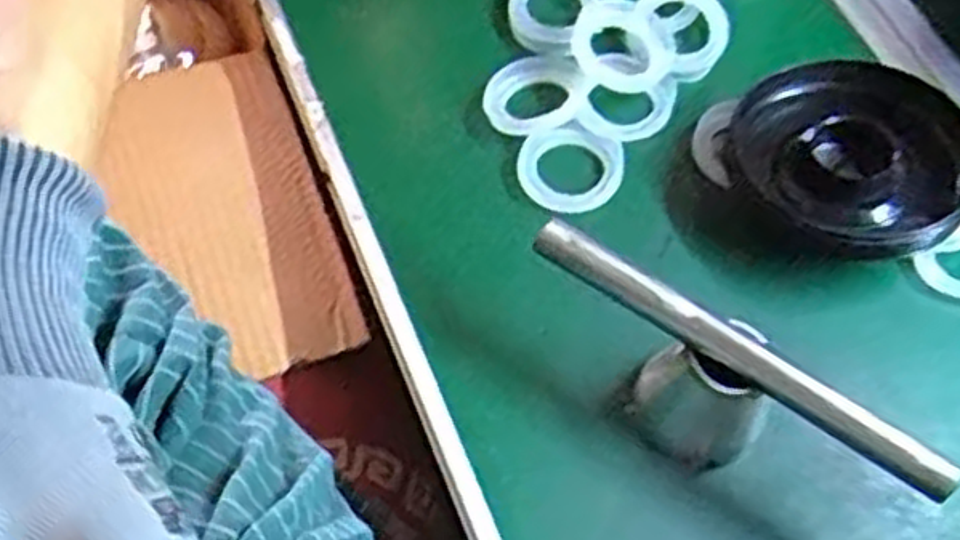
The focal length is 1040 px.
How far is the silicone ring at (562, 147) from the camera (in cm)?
56.4
